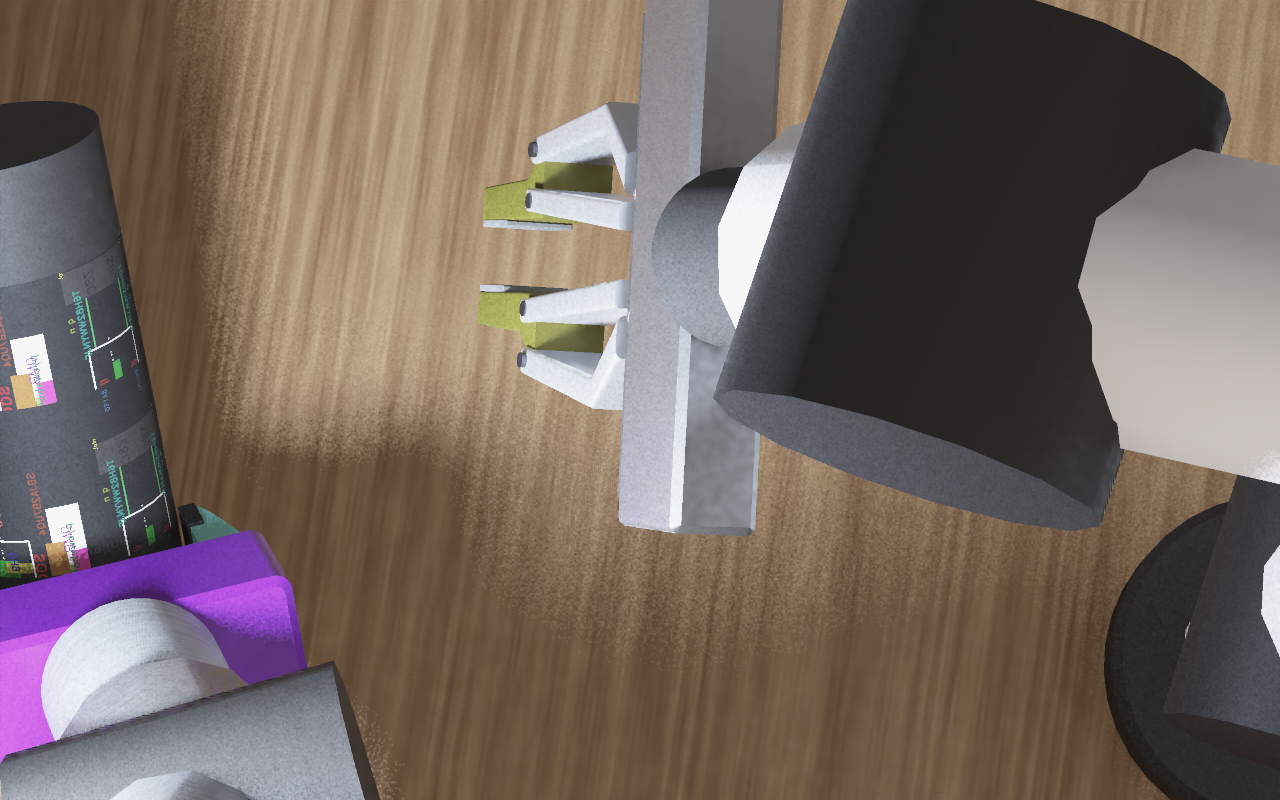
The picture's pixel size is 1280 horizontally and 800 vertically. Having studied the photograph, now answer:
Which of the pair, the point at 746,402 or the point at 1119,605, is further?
the point at 1119,605

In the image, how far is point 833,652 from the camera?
1.636 metres

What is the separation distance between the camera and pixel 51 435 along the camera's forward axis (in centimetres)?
145.4

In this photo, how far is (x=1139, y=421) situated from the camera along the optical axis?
991 mm

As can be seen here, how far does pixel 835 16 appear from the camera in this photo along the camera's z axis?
5.498ft

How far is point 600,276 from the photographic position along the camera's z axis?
1660 mm

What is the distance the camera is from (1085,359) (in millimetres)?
981

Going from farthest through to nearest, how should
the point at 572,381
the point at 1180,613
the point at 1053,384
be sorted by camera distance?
the point at 1180,613, the point at 572,381, the point at 1053,384

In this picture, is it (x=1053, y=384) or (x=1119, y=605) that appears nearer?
(x=1053, y=384)

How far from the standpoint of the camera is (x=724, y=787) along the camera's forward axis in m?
1.628

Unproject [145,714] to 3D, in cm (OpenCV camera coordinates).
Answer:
(-14.7, 9.4, 128.7)

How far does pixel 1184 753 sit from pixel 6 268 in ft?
1.558

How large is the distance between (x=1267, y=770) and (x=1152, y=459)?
0.431 feet

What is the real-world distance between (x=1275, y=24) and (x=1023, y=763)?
0.997ft

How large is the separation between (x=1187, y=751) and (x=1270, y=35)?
0.937ft

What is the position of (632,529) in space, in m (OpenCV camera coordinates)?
(-0.003, 0.049, 1.644)

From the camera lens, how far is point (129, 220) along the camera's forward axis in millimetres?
1665

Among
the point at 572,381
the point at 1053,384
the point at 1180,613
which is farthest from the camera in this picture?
the point at 1180,613

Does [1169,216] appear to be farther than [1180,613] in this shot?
No

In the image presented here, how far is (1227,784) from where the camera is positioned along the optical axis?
1.592 m

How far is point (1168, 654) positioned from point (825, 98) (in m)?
0.627

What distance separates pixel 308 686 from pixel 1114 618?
1.486 feet

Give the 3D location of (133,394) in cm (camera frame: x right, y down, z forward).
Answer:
(-17.3, -0.2, 147.2)
